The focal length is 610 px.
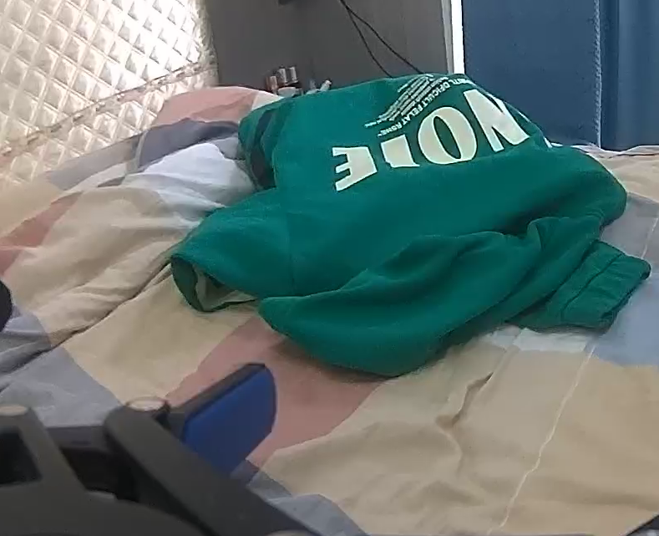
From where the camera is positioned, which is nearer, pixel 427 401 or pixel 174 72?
pixel 427 401

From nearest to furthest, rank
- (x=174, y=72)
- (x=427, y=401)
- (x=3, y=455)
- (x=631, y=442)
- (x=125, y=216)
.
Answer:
(x=3, y=455) → (x=631, y=442) → (x=427, y=401) → (x=125, y=216) → (x=174, y=72)

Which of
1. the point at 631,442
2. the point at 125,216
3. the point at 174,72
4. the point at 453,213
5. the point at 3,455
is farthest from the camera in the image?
the point at 174,72

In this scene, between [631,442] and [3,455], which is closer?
[3,455]

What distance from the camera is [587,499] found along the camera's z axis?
0.333 meters

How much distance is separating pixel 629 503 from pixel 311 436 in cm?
22.8

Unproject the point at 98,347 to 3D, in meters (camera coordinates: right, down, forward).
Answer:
(-0.245, 0.084, 0.617)

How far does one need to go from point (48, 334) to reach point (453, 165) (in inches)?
18.56

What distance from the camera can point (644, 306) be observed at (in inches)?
18.91

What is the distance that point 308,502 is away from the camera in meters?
0.388

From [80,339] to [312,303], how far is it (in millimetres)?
281

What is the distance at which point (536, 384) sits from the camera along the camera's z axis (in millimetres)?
438

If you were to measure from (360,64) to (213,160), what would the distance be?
895 mm

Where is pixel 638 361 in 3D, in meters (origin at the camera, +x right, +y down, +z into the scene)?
(0.229, 0.074, 0.424)

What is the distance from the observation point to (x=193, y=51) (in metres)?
1.327

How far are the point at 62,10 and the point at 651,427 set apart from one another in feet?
3.759

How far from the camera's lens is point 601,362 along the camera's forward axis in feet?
1.431

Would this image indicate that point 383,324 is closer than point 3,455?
No

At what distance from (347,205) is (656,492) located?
41.3 cm

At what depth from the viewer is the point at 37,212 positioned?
0.716 m

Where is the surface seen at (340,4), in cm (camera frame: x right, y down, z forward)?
(0.8, -69.8, 156.4)

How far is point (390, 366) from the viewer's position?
485 millimetres

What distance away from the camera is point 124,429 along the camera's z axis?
0.277 ft
